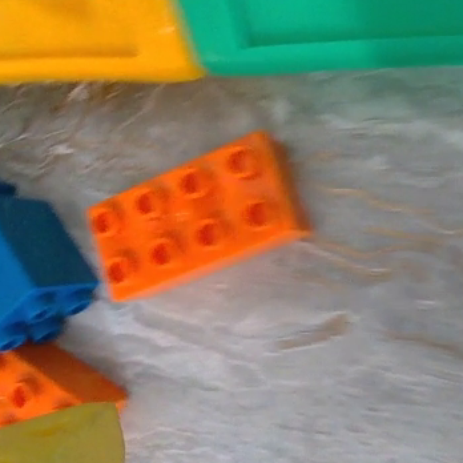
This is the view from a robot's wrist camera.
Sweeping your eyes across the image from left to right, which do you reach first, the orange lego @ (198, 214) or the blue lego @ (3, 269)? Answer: the blue lego
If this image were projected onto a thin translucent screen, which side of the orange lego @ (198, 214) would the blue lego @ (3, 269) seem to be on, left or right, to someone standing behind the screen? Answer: right
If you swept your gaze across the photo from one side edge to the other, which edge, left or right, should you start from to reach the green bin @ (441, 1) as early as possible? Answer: right
